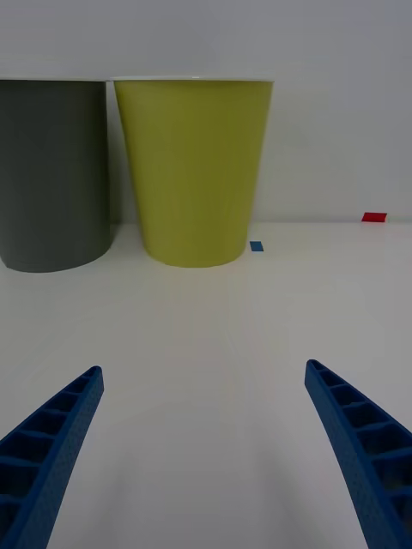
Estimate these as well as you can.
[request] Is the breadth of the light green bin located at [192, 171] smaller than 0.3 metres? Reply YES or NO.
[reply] YES
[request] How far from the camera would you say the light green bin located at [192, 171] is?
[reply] approximately 0.391 metres
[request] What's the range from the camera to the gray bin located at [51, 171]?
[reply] approximately 0.385 metres
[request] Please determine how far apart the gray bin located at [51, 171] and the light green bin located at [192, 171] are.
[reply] approximately 0.162 metres
